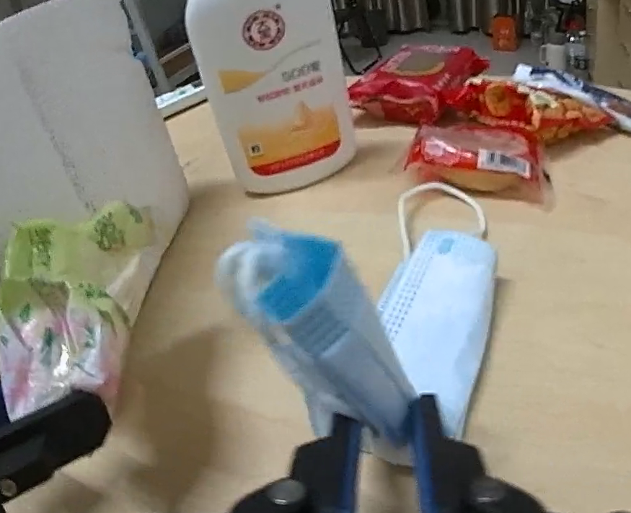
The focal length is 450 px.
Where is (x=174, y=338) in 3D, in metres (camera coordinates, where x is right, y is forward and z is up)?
(-0.068, 0.202, -0.038)

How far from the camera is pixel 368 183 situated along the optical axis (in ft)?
0.855

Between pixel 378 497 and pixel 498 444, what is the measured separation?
0.144 ft

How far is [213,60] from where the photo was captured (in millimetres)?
219

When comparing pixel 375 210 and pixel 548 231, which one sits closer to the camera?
pixel 548 231

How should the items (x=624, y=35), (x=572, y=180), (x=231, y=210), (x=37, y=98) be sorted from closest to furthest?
(x=37, y=98) → (x=572, y=180) → (x=231, y=210) → (x=624, y=35)

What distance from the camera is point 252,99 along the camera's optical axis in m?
0.231

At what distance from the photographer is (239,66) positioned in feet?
0.719

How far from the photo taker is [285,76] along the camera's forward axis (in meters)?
0.226

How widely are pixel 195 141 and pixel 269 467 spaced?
0.310 m

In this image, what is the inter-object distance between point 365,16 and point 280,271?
10.504ft

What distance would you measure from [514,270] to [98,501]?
20.5 cm

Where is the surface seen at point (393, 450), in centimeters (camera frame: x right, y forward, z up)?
(2.1, 11.5, -5.5)

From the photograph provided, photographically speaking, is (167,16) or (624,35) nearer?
(624,35)

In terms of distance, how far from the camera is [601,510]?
9.9 cm

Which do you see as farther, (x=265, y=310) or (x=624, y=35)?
(x=624, y=35)

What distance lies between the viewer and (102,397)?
4.44 inches

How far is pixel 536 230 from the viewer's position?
199 mm

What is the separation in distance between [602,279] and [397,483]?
126 millimetres

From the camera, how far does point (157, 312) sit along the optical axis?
21.9 cm

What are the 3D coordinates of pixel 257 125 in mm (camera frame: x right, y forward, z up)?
(-34, 242, 74)

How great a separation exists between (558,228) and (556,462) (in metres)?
0.123

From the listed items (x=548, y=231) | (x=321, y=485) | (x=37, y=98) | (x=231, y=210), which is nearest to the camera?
(x=321, y=485)
